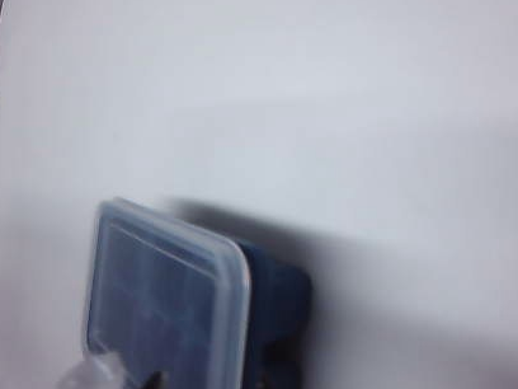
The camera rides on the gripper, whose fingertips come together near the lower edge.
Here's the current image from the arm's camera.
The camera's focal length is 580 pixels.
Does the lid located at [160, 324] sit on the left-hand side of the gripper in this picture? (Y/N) Y.
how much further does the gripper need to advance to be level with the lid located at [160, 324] 80 millimeters.
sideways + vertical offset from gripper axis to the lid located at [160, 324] 29 millimeters to the left / 76 millimeters down.
